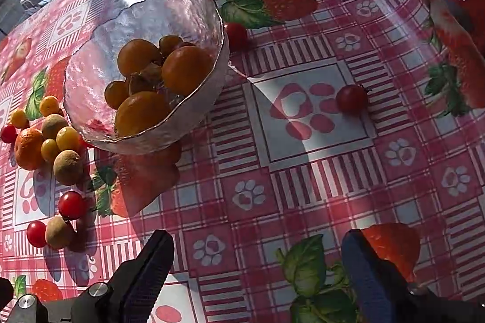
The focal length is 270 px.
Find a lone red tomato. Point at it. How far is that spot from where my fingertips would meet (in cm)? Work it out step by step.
Where the fingertips would meet: pixel (258, 238), depth ≈ 12.9 cm
Lone red tomato: pixel (351, 99), depth ≈ 15.6 cm
Forward = object depth - fingertip depth = 15.6 - 12.9 = 2.7 cm
Right of the fingertips ≈ 5.7 cm
Down from the fingertips ≈ -7.6 cm
Total distance = √(forward² + right² + down²) = √(2.7² + 5.7² + (-7.6)²) = 9.9 cm
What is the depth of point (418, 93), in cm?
15.5
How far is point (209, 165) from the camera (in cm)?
17.1
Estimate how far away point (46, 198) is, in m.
0.187
